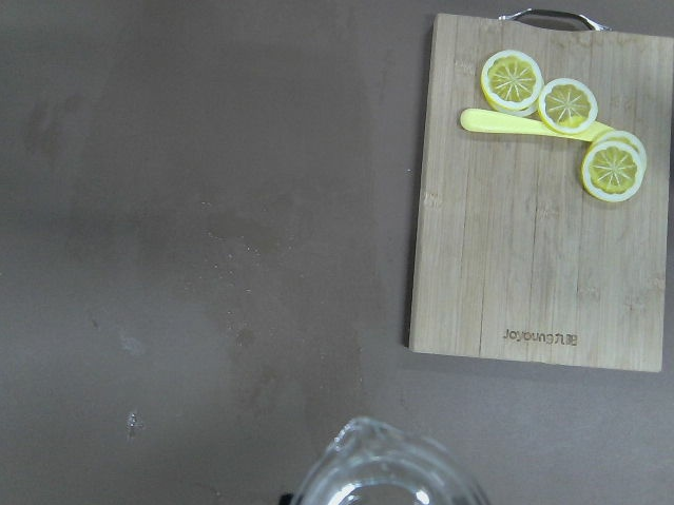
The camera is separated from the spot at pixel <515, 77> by 46.4 centimeters.
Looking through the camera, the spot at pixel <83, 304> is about 45.8 centimeters away.
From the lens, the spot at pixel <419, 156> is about 48.1 centimeters away.
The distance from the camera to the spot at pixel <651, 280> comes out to 46.4 centimeters.
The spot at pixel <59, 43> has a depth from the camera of 47.4 centimeters.
